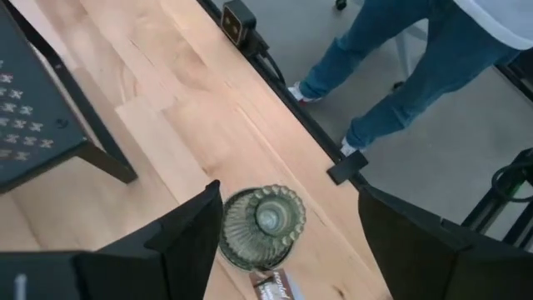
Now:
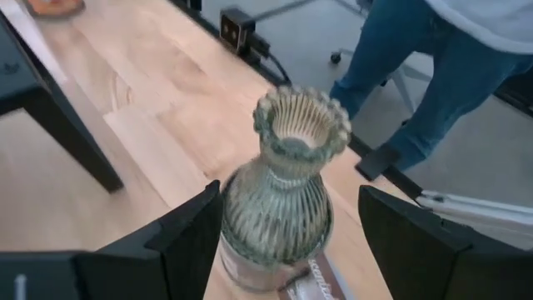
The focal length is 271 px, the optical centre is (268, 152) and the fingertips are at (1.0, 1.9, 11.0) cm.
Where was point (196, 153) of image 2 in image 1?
[197, 150]
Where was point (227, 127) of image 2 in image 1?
[225, 126]
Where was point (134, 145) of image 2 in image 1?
[144, 139]
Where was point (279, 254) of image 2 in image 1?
[256, 262]
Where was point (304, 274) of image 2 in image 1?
[270, 279]
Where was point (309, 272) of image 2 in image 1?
[273, 279]
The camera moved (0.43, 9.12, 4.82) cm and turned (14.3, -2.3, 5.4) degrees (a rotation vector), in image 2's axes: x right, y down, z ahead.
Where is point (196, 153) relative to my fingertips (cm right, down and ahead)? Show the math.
Match in image 1: (197, 150)
Lens distortion: small
With the camera's turn undone = (197, 150) rotated by (-14.3, 2.3, -5.4) degrees = (210, 225)
Parallax in y = 225 − 153 = 72 px
Pixels from centre = 225 − 152 = 73 px
Depth = (focal length × move down − pixels from centre × move ahead) ÷ parallax = (271 × 9.12 − 73 × 4.82) ÷ 72 = (2471.52 − 351.86) ÷ 72 = 2119.66 ÷ 72 = 29.4 cm
Right of the camera = (x − centre x) × depth ÷ focal length = (196 − 268) × 29.4 ÷ 271 = -7.8 cm
Down from the camera = (y − centre y) × depth ÷ focal length = (153 − 152) × 29.4 ÷ 271 = 0.1 cm
From the fingertips = (right, down, depth) − fingertips = (-7.8, 0.1, 29.4) − (1.0, 1.9, 11.0) = (-8.8, -1.8, 18.4) cm
Between the fingers? no
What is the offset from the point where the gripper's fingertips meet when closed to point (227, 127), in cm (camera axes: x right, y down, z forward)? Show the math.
Match in image 1: (225, 126)
Lens distortion: small
With the camera's turn undone = (225, 126) rotated by (-14.3, 2.3, -5.4) degrees = (237, 198)
Parallax in y = 198 − 127 = 71 px
Pixels from centre = 198 − 152 = 46 px
Depth = (focal length × move down − pixels from centre × move ahead) ÷ parallax = (271 × 9.12 − 46 × 4.82) ÷ 71 = (2471.52 − 221.72) ÷ 71 = 2249.8 ÷ 71 = 31.7 cm
Right of the camera = (x − centre x) × depth ÷ focal length = (227 − 268) × 31.7 ÷ 271 = -4.8 cm
Down from the camera = (y − centre y) × depth ÷ focal length = (127 − 152) × 31.7 ÷ 271 = -2.9 cm
From the fingertips = (right, down, depth) − fingertips = (-4.8, -2.9, 31.7) − (1.0, 1.9, 11.0) = (-5.8, -4.8, 20.7) cm
Between the fingers? no
